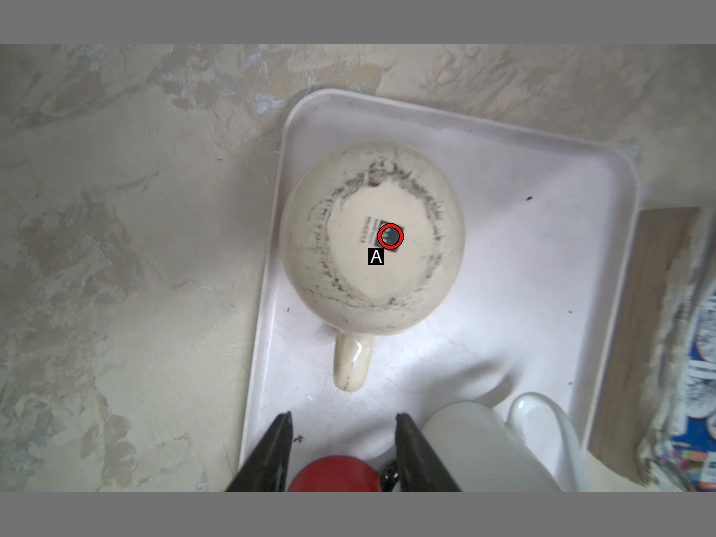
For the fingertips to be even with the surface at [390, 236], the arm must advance four centimetres.
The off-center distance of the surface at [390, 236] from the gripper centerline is two centimetres right.
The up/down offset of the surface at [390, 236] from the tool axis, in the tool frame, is five centimetres up.
